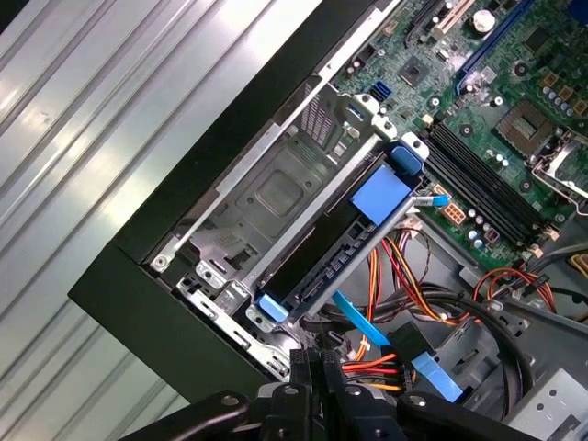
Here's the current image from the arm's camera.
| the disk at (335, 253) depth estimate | 198 mm |
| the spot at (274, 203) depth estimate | 348 mm |
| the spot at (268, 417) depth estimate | 93 mm |
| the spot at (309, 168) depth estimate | 346 mm |
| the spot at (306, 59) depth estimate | 175 mm |
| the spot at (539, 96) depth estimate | 332 mm |
